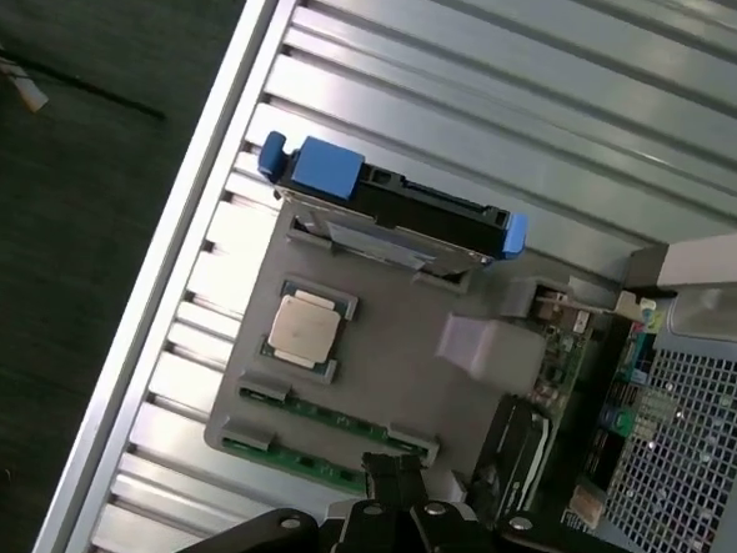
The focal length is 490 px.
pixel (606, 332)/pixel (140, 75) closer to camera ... pixel (606, 332)
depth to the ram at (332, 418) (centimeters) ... 33.9
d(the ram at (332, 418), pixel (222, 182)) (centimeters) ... 19.1
